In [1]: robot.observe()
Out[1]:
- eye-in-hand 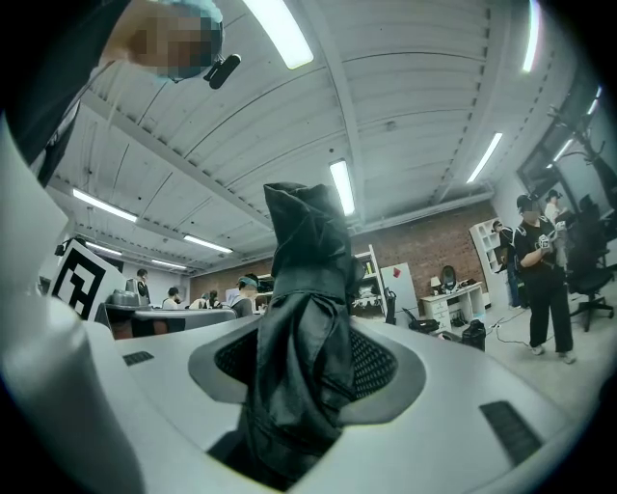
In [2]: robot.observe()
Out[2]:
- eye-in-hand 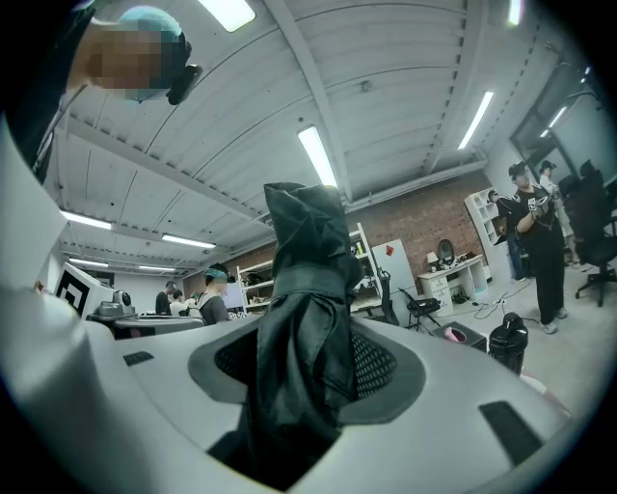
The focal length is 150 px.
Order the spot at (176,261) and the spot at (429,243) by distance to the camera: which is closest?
The spot at (429,243).
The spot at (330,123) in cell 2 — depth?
Around 1.3 m.
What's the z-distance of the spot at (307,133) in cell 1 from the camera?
Around 1.5 m.
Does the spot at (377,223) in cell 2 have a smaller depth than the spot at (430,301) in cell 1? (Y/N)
N.
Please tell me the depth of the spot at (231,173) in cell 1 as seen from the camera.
Around 1.8 m.
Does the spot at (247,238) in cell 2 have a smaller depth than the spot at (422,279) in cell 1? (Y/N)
N.
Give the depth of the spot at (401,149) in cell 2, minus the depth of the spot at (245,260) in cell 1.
-2.7 m.
